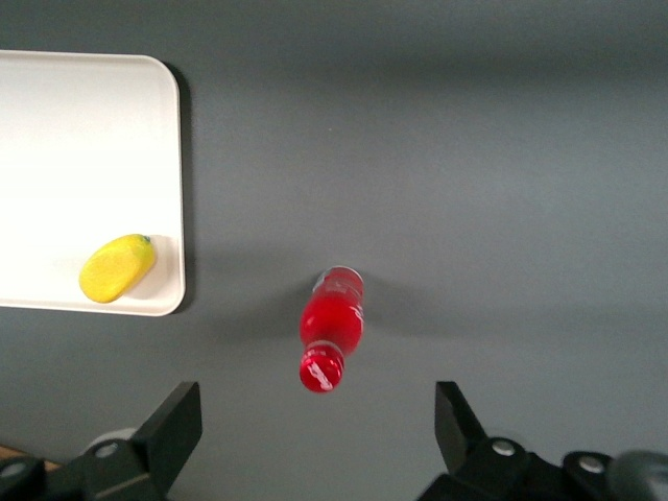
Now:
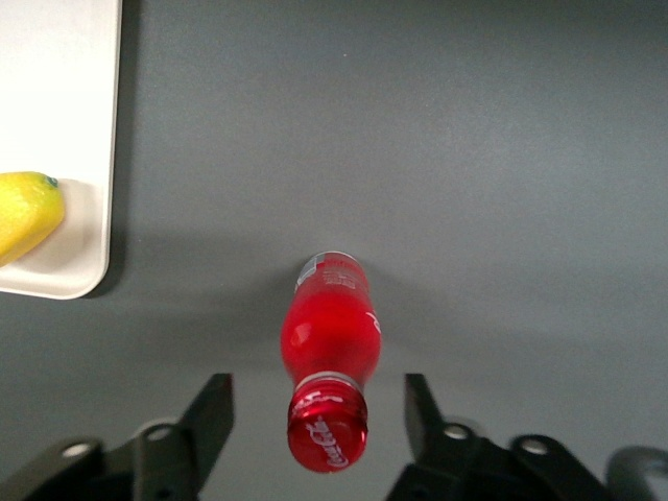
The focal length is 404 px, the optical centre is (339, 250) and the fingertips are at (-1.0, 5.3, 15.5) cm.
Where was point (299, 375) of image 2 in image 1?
[307, 343]
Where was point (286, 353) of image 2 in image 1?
[301, 332]
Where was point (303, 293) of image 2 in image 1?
[313, 297]
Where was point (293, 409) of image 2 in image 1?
[302, 360]
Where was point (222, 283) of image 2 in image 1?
[262, 295]
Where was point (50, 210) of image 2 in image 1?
[147, 257]
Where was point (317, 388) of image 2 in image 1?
[314, 348]
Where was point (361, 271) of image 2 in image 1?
[358, 280]
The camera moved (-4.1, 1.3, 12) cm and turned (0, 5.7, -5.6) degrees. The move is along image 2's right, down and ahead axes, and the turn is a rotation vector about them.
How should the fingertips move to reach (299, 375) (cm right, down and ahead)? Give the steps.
Match in image 1: (307, 343)
Lens distortion: small
Corrected for the turn = (307, 343) rotated by (0, -5.7, 5.6) degrees = (257, 339)
Shift in x = 257 - 299 = -42 px
Pixels from centre = 257 - 339 = -82 px
Depth = (focal length × move right - pixels from centre × move ahead) / shift = (404 × (-4.1) - (-82) × 12) / (-42) = (-1656.4 - (-984)) / (-42) = -672.4 / (-42) = 16.0 cm
Right of the camera = (x - centre x) × depth / focal length = (299 - 339) × 16.0 / 404 = -1.6 cm
Down from the camera = (y - centre y) × depth / focal length = (375 - 250) × 16.0 / 404 = 5.0 cm
Offset = (right, down, depth) - fingertips = (-1.6, 5.0, 16.0) - (-1.0, 5.3, 15.5) = (-0.6, -0.3, 0.5) cm
Between the fingers? maybe
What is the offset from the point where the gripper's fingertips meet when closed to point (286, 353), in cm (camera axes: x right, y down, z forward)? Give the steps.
Match in image 1: (301, 332)
Lens distortion: small
Corrected for the turn = (301, 332) rotated by (0, -5.7, 5.6) degrees = (252, 327)
Shift in x = 252 - 286 = -34 px
Pixels from centre = 252 - 339 = -87 px
Depth = (focal length × move right - pixels from centre × move ahead) / shift = (404 × (-4.1) - (-87) × 12) / (-34) = (-1656.4 - (-1044)) / (-34) = -612.4 / (-34) = 18.0 cm
Right of the camera = (x - centre x) × depth / focal length = (286 - 339) × 18.0 / 404 = -2.4 cm
Down from the camera = (y - centre y) × depth / focal length = (353 - 250) × 18.0 / 404 = 4.6 cm
Offset = (right, down, depth) - fingertips = (-2.4, 4.6, 18.0) - (-1.0, 5.3, 15.5) = (-1.4, -0.7, 2.5) cm
Between the fingers? no
